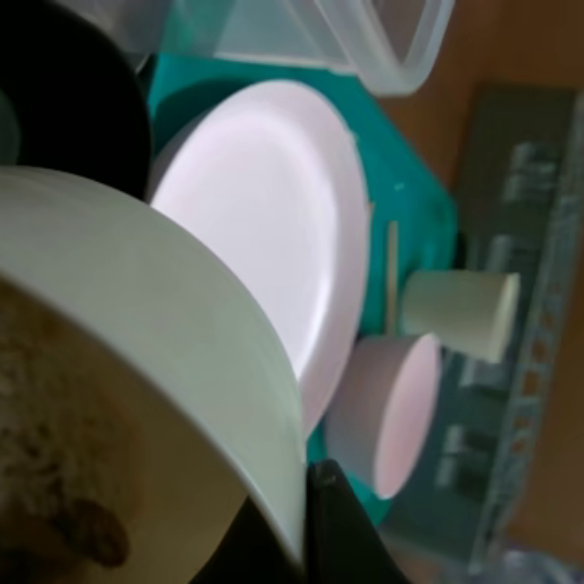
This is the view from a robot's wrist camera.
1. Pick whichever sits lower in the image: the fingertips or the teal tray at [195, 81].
the fingertips
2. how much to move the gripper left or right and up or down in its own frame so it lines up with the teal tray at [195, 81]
4.0 cm to the left, 5.7 cm up
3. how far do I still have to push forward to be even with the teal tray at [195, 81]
14.1 cm
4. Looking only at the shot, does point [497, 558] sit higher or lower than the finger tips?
lower
